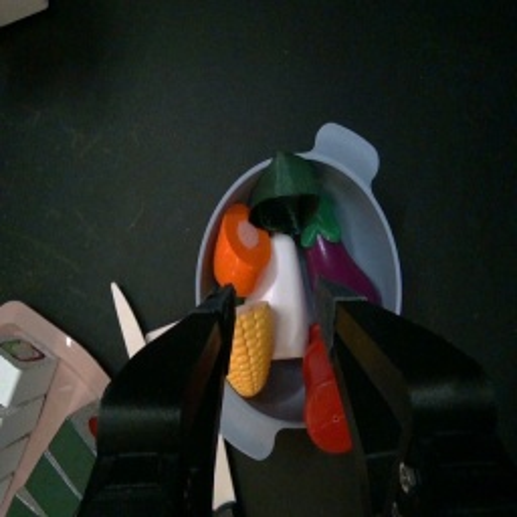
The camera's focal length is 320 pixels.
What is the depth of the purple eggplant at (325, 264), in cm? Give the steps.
Physical size ≈ 2.6 cm
Opposite edges: (309, 273), (348, 253)
Size in the image = √((348 - 309)² + (273 - 253)²) = 44 px
Depth = focal length × physical size / size in the image = 320 × 2.6 / 44 = 18.9 cm
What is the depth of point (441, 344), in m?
0.085
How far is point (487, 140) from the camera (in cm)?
22.4
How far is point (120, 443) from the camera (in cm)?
7.1
